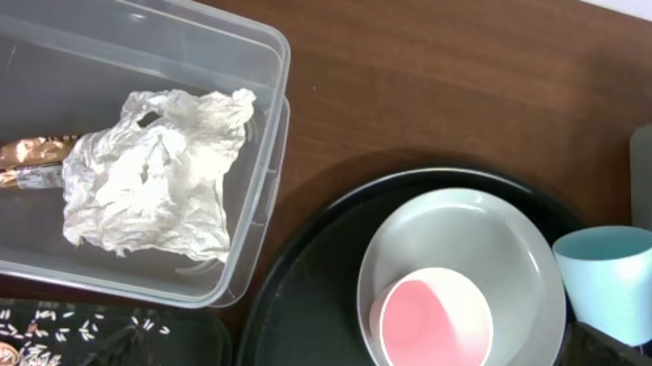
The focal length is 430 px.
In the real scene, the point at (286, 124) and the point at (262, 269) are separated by 12.8 centimeters, point to point.
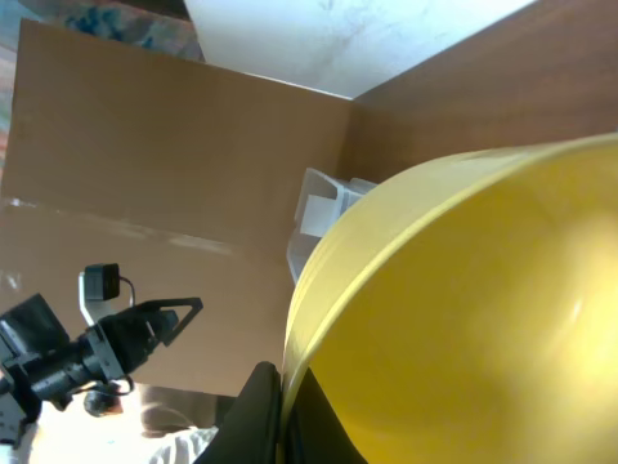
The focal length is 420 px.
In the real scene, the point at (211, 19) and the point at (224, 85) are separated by 32.1 centimeters, point to point.
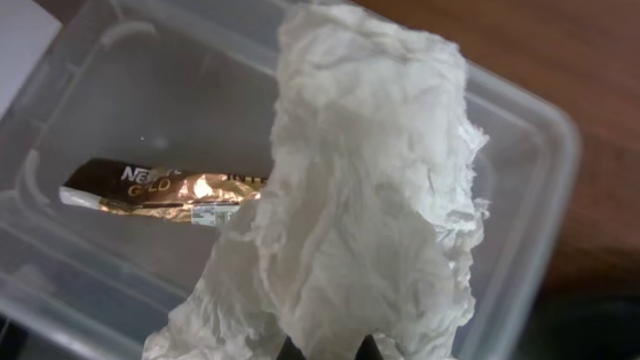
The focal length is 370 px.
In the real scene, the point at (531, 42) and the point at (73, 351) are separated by 39.8 centimeters, point to point.
